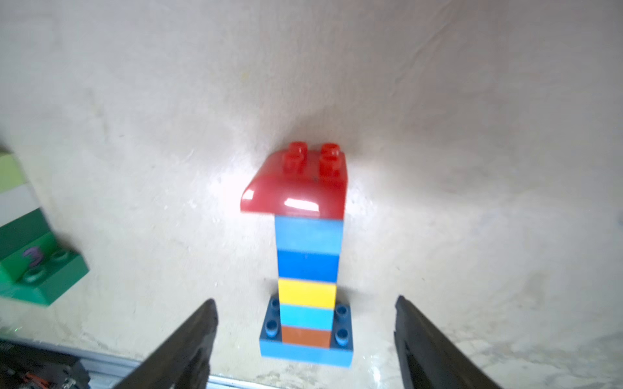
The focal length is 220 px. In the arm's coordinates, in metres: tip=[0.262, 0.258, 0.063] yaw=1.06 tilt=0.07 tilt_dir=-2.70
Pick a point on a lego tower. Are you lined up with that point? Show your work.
Lego tower: pixel (297, 187)
Going straight down, the gripper lands at: (312, 277)
Gap right in the image ≈ -0.006 m
Gap up in the image ≈ 0.049 m
Image right, in the arm's axes = (cos(yaw), sin(yaw)) = (cos(1.06), sin(1.06)) = (0.489, 0.872)
Image up, in the arm's axes = (-sin(yaw), cos(yaw)) = (-0.872, 0.489)
Move = gap right · image right + gap up · image up = -0.006 · (0.489, 0.872) + 0.049 · (-0.872, 0.489) = (-0.046, 0.019) m
Target = tip + move = (0.262, 0.258) + (-0.046, 0.019) = (0.216, 0.277) m
Distance to move = √((-0.046)² + 0.019²) = 0.050 m
Lined up (within 0.02 m)? 0.050 ≥ 0.02, so no
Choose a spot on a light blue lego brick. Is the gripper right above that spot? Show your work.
Light blue lego brick: pixel (301, 235)
Going straight down, the gripper lands at: (312, 277)
Gap right in the image ≈ -0.005 m
Gap up in the image ≈ 0.025 m
Image right, in the arm's axes = (cos(yaw), sin(yaw)) = (cos(1.06), sin(1.06)) = (0.489, 0.872)
Image up, in the arm's axes = (-sin(yaw), cos(yaw)) = (-0.872, 0.489)
Move = gap right · image right + gap up · image up = -0.005 · (0.489, 0.872) + 0.025 · (-0.872, 0.489) = (-0.024, 0.008) m
Target = tip + move = (0.262, 0.258) + (-0.024, 0.008) = (0.238, 0.266) m
Distance to move = √((-0.024)² + 0.008²) = 0.025 m
Lined up (within 0.02 m)? 0.025 ≥ 0.02, so no
